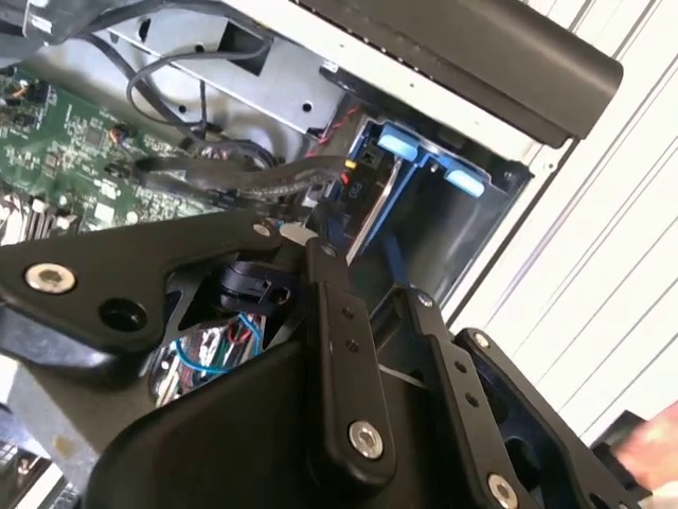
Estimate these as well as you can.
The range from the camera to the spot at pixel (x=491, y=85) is 0.149 meters.
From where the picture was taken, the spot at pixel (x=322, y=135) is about 0.228 meters away.
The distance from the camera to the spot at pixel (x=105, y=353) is 0.063 meters.
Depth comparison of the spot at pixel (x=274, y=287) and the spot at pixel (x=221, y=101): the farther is the spot at pixel (x=221, y=101).
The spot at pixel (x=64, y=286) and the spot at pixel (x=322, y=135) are 0.178 meters apart.
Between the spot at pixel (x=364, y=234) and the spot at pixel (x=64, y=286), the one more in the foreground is the spot at pixel (x=64, y=286).
